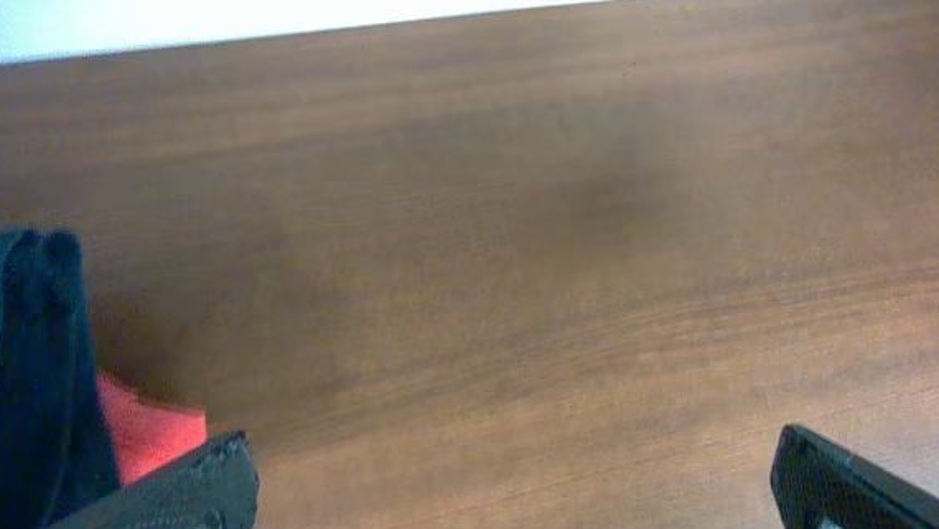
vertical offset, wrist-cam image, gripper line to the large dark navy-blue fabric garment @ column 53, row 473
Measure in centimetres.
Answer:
Down 10.5 cm
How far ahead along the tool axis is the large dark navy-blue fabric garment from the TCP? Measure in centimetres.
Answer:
~9.2 cm
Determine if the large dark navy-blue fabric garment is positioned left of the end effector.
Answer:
Yes
